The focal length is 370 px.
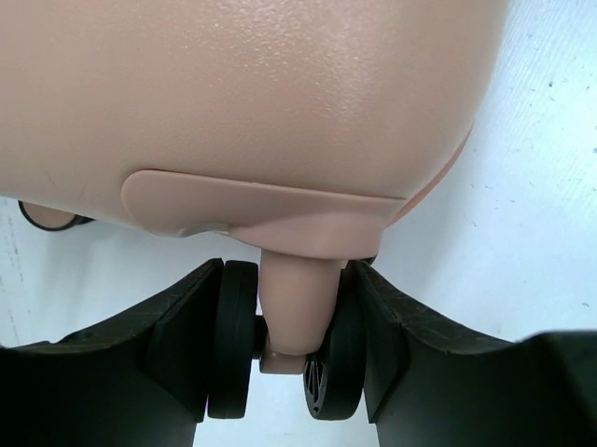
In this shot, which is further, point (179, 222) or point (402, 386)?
point (179, 222)

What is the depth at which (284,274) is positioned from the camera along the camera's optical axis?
105 mm

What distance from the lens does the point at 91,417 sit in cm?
6.1

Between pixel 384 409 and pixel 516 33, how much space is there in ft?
0.926

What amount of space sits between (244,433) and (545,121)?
377mm

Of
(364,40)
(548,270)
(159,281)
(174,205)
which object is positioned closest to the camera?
(364,40)

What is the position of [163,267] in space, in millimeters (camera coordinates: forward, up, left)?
(353, -38, 133)

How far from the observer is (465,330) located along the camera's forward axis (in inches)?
3.01

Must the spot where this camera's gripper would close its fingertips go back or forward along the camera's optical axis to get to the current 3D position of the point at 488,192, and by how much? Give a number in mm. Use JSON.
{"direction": "forward", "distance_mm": 127}

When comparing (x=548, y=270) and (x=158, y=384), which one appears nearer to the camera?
(x=158, y=384)

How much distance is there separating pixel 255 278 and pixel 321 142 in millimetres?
60

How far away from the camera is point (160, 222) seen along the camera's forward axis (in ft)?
0.326

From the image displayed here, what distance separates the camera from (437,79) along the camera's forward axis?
3.08 inches

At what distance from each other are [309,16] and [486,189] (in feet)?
0.817

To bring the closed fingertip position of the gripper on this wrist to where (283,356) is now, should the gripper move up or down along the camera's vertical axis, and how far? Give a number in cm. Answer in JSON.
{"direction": "down", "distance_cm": 2.6}

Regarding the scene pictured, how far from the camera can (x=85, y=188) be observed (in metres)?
0.097

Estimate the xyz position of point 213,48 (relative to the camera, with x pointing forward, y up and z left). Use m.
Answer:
(0.075, 0.037, 0.018)

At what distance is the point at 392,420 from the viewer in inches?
3.37

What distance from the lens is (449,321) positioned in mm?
83

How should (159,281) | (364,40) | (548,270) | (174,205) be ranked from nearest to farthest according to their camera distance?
(364,40), (174,205), (548,270), (159,281)

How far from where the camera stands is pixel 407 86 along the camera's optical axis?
7.7 cm

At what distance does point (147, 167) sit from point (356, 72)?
5.4 centimetres

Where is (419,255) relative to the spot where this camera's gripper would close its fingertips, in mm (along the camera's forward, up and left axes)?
(146, -6, -102)

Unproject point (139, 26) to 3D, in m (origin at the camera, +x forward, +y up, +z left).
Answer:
(0.075, 0.042, 0.034)

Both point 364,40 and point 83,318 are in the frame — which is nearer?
point 364,40

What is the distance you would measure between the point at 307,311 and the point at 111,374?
5.8 cm

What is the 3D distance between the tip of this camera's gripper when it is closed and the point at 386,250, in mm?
169
